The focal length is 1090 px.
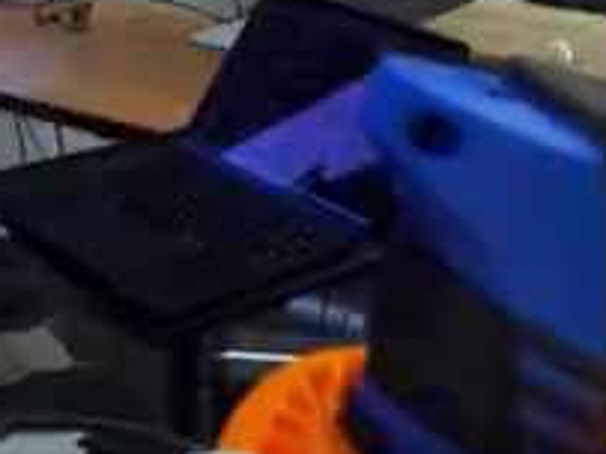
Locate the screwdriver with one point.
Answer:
[505,276]

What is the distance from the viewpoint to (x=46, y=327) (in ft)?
7.770

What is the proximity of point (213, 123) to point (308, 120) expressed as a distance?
12.1cm

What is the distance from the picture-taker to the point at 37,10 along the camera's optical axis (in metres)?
1.970

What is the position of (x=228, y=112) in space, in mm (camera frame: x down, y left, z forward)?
(-118, 73, 1159)

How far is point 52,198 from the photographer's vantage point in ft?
3.383

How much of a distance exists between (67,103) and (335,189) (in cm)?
63.3

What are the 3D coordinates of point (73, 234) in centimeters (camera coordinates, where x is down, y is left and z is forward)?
(0.8, 19.1, 96.9)

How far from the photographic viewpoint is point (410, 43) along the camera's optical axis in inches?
41.46

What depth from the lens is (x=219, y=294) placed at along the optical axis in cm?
88.5

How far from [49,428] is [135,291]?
46.3cm

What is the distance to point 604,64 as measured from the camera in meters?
2.021

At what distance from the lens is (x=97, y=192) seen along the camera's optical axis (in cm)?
104.9

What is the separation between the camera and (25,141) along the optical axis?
103.88 inches
